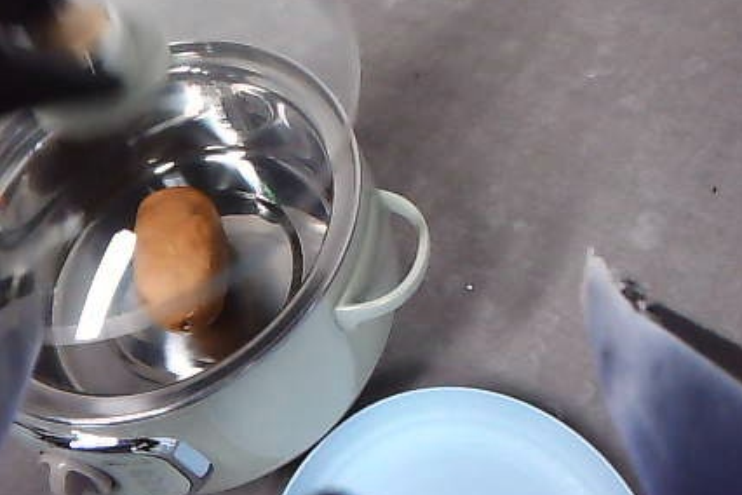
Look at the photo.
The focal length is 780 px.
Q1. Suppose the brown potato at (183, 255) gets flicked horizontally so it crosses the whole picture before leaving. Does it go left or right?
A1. right

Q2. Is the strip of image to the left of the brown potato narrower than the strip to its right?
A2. yes

